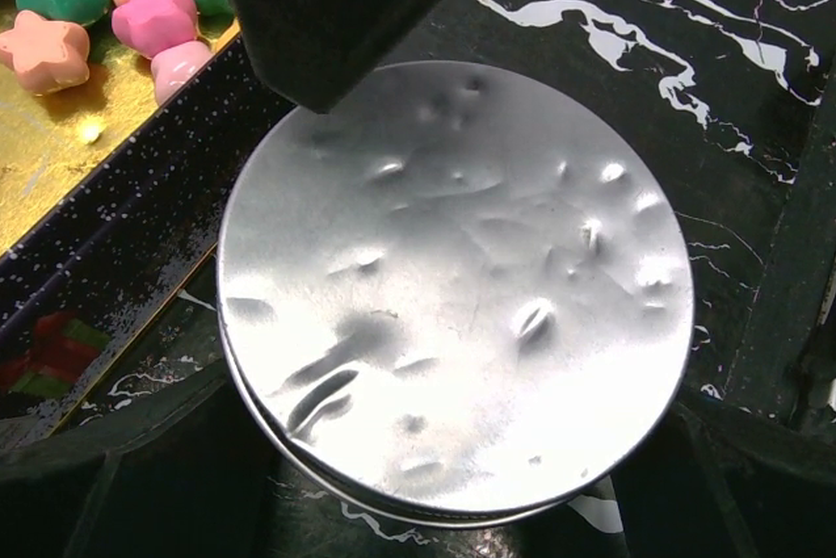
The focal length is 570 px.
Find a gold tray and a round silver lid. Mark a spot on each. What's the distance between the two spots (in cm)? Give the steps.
Gold tray: pixel (42, 139), depth ≈ 16.3 cm
Round silver lid: pixel (456, 286), depth ≈ 9.2 cm
Gap in the image plane ≈ 12.6 cm
Depth gap = 16.3 - 9.2 = 7.1 cm
Distance = √(gap in the image plane² + depth gap²) = √(12.6² + 7.1²) = 14.5 cm
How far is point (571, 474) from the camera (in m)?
0.083
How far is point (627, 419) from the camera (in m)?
0.088
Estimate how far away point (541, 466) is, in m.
0.084
